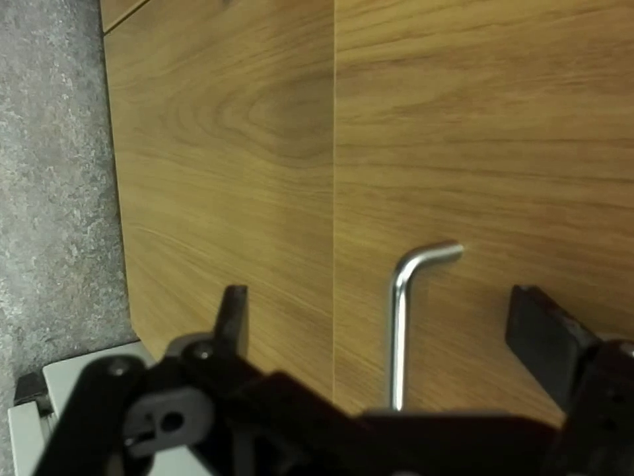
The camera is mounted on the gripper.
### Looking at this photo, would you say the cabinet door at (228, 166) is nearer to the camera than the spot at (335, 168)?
no

